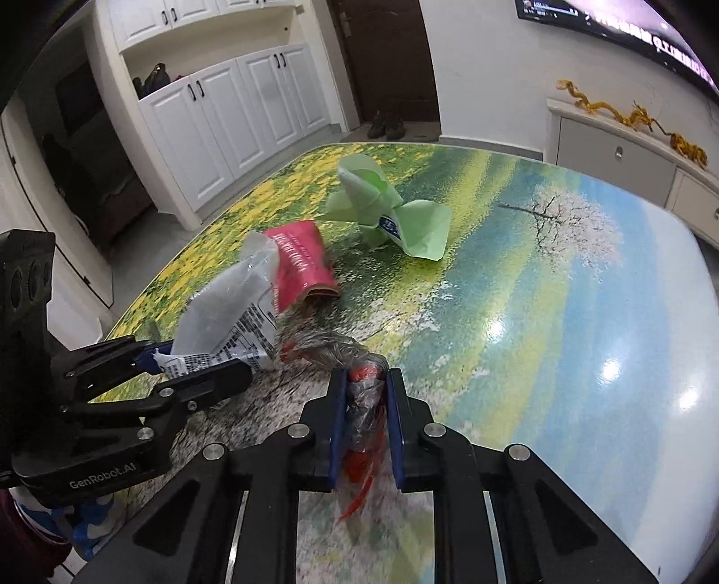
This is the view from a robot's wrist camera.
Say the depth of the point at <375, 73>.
165.9 cm
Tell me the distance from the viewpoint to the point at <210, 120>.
121.2 cm
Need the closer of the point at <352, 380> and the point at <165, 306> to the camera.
the point at <352, 380>
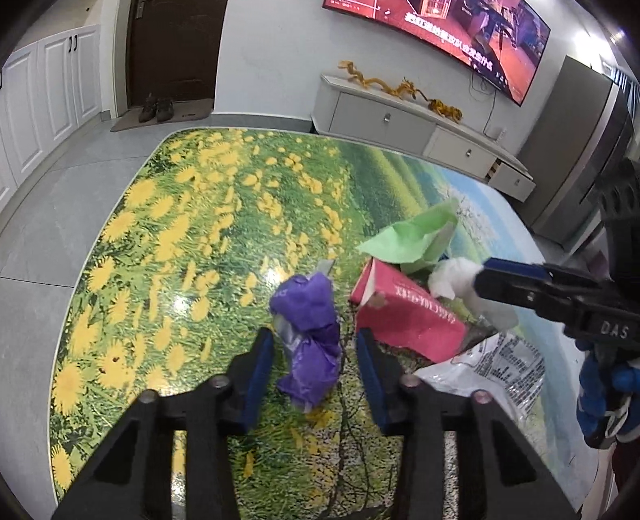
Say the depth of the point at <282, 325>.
11.7 cm
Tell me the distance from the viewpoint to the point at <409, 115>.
109.4 cm
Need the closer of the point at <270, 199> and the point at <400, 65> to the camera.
the point at <270, 199>
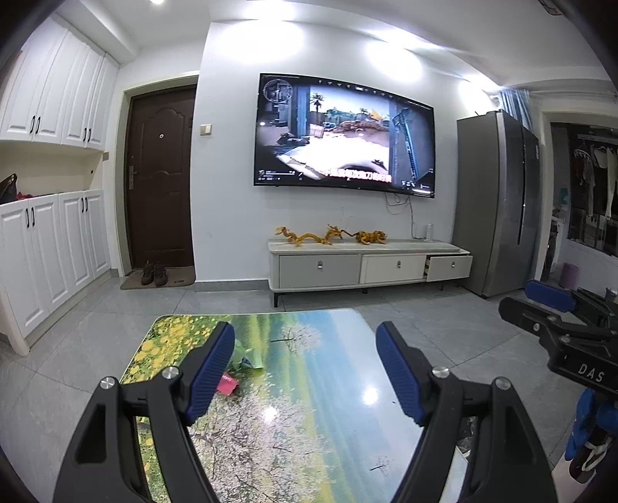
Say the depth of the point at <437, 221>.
204.0 cm
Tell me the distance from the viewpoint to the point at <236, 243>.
174.3 cm
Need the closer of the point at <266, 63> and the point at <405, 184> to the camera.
the point at <266, 63>
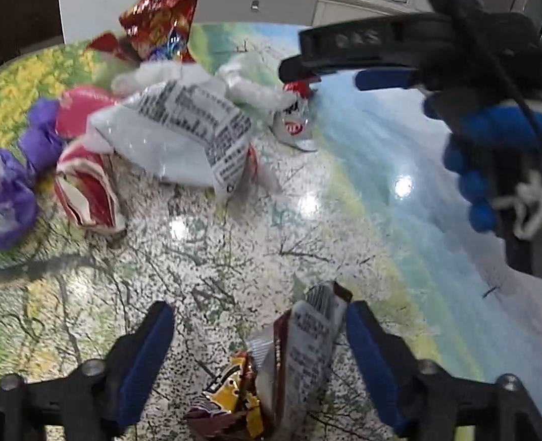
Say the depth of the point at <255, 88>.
22.7 cm
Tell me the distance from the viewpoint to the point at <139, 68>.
18.9 cm
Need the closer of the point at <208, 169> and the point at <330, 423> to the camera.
the point at <330, 423>
